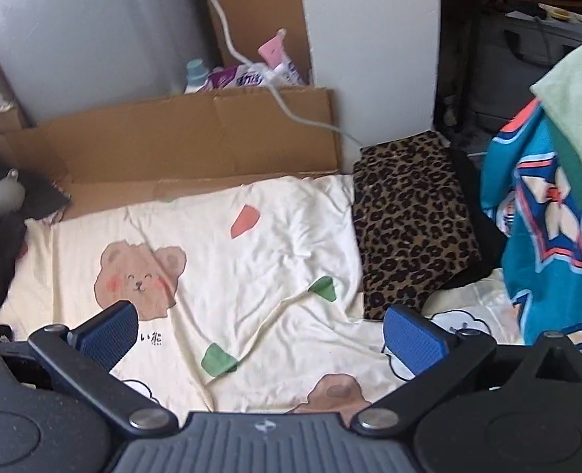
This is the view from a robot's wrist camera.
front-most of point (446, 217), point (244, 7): point (446, 217)
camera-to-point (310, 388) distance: 55.7 centimetres
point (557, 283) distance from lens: 42.8 centimetres
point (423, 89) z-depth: 68.2 centimetres
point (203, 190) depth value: 87.8 centimetres
